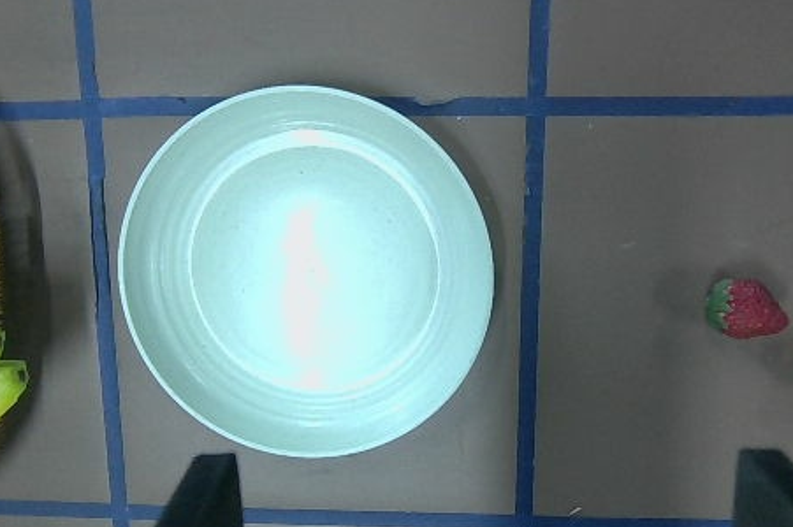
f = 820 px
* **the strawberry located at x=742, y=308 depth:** 16 in
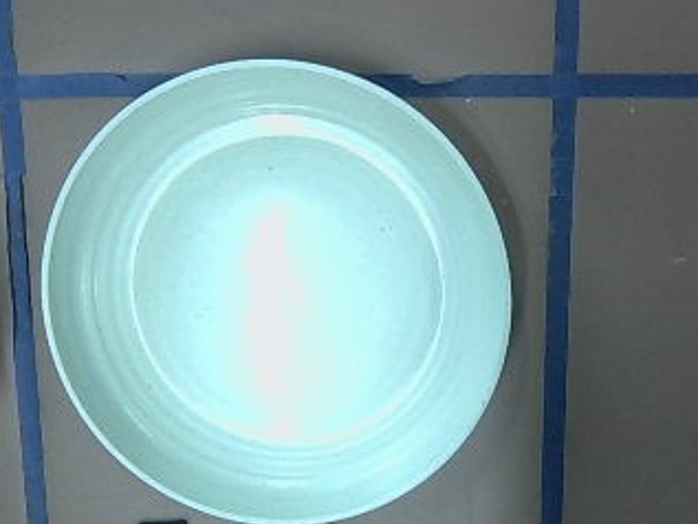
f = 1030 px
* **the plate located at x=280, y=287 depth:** 17 in
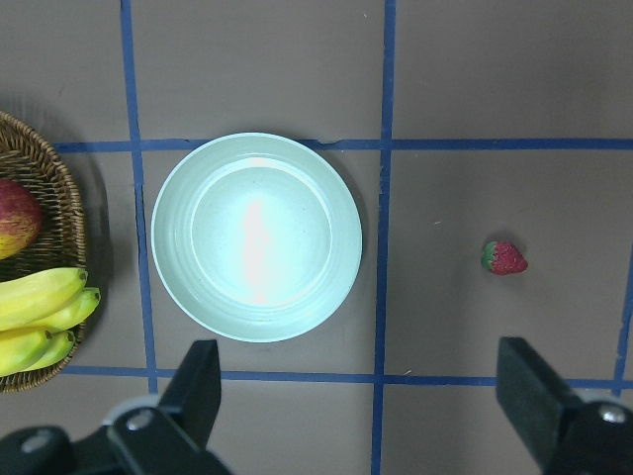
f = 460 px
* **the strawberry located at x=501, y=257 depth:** 16 in
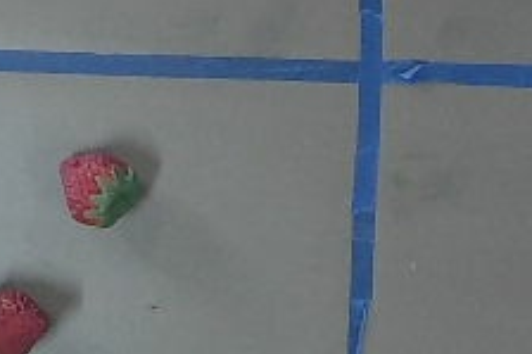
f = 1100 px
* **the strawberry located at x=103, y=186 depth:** 18 in
